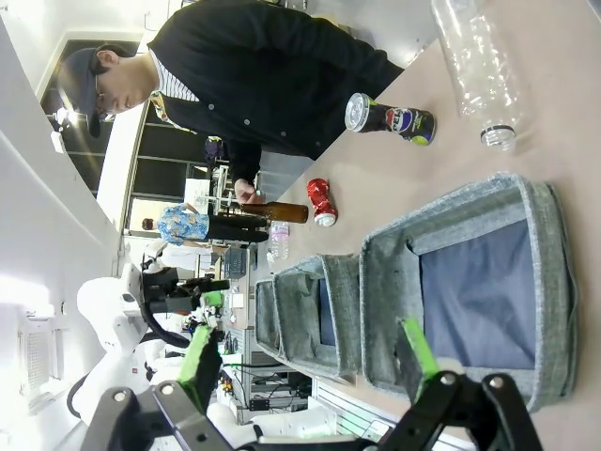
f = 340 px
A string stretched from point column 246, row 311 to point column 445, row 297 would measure 206cm.
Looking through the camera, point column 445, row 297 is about 42cm away.
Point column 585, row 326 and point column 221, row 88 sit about 80cm from each other.
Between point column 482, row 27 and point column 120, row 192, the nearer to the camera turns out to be point column 482, row 27.
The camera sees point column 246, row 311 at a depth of 234cm.
